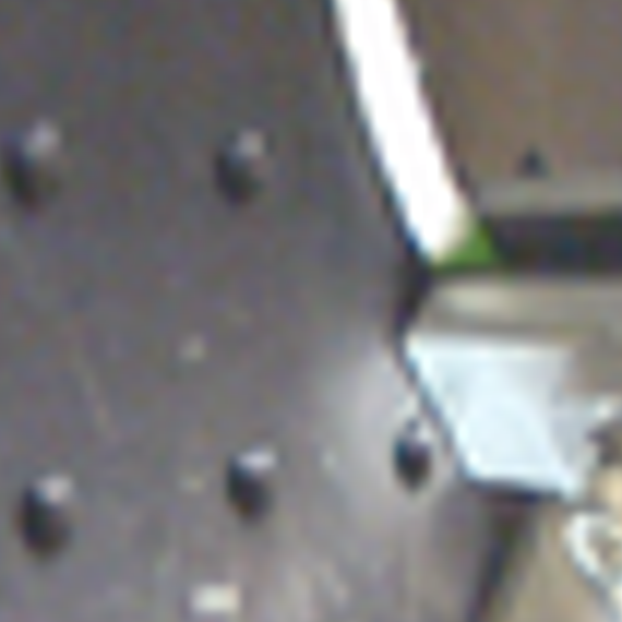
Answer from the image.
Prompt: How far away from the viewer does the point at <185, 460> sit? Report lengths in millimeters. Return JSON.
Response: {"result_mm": 135}

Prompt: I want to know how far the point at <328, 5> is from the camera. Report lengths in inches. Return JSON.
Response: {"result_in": 6.0}

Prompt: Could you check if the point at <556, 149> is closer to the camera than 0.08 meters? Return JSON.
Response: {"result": false}

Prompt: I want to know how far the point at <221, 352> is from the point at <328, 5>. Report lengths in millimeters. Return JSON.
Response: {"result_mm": 36}

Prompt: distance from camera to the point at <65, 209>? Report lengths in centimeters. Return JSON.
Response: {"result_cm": 12.6}

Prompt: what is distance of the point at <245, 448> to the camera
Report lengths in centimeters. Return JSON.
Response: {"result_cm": 14.1}

